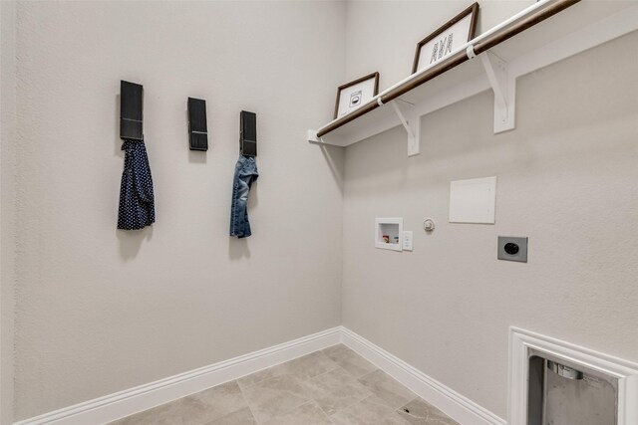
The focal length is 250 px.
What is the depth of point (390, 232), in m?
1.893
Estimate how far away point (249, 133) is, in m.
1.801
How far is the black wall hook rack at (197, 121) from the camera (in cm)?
163.0
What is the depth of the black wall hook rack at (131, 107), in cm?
142.1
